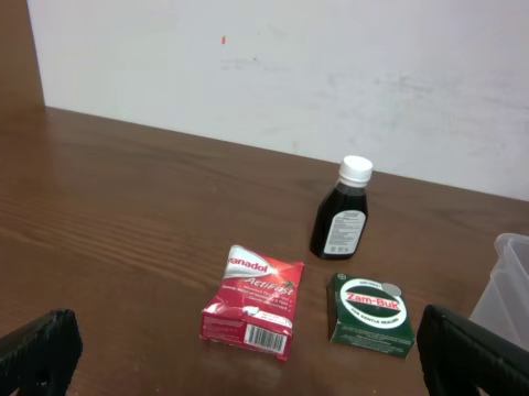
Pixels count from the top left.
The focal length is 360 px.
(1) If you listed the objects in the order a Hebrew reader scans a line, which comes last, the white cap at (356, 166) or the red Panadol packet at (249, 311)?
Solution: the red Panadol packet
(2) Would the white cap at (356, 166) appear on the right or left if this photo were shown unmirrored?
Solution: right
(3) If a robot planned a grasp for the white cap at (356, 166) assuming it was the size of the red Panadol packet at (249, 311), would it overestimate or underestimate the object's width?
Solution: overestimate
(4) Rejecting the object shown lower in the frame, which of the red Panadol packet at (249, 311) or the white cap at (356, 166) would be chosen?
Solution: the white cap
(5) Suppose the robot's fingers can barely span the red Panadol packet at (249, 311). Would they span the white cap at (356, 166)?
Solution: yes
